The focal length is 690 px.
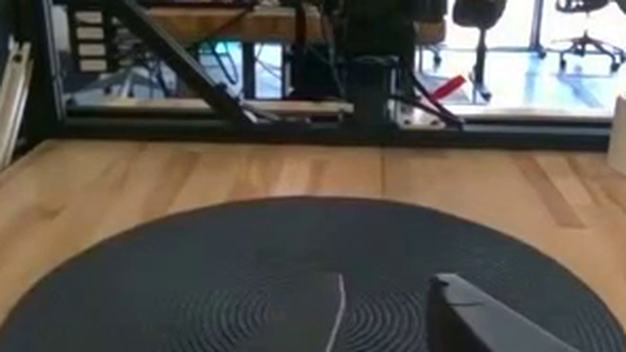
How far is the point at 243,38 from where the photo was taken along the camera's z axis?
1.731 metres

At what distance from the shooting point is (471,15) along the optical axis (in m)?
0.579

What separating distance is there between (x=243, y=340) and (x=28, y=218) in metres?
0.265

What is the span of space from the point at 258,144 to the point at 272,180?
0.379 ft

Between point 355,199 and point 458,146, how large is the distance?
0.195 metres

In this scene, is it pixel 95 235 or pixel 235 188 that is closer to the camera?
pixel 95 235

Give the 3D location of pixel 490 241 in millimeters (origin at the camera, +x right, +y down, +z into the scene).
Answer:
(138, 51, 531)

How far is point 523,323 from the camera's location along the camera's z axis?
0.280 ft

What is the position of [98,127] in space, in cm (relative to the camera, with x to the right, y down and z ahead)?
(-23.9, -5.4, 77.1)

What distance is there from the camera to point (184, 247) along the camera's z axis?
519mm

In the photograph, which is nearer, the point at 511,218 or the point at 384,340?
the point at 384,340

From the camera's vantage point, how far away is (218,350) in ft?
1.288

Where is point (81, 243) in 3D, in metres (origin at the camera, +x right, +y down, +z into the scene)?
(-0.178, 0.052, 0.529)

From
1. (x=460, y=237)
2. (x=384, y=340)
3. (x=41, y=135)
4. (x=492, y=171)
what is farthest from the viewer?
(x=41, y=135)

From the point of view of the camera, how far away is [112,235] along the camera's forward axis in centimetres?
54.6

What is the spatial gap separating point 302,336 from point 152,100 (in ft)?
2.637

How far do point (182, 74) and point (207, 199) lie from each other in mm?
191

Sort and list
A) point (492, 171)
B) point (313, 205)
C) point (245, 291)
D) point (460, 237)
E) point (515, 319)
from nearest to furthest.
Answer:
point (515, 319) < point (245, 291) < point (460, 237) < point (313, 205) < point (492, 171)

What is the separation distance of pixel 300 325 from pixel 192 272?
1.340 ft

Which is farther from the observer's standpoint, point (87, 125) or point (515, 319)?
point (87, 125)

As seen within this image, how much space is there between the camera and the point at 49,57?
0.740 metres

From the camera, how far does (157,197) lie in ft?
2.031

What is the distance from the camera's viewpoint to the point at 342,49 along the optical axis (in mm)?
714
